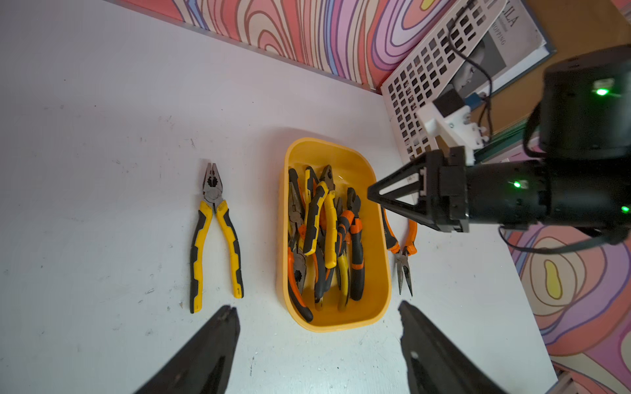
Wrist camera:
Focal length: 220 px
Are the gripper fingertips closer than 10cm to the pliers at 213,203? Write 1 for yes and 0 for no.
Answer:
0
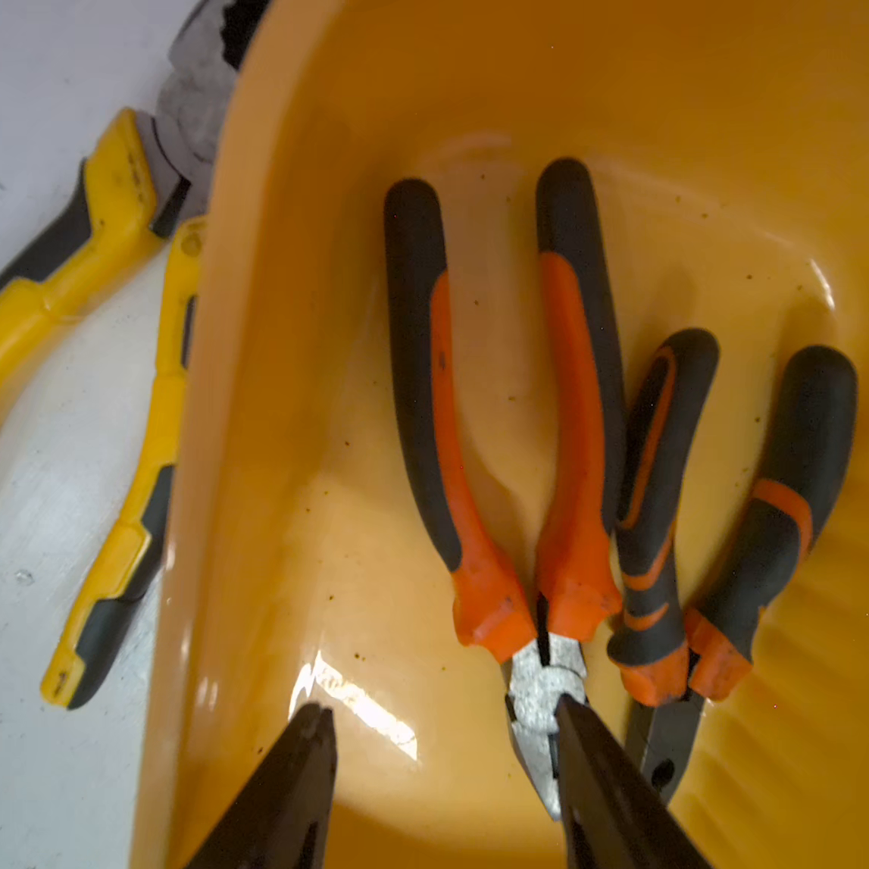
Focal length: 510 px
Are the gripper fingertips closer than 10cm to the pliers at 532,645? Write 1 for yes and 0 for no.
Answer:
1
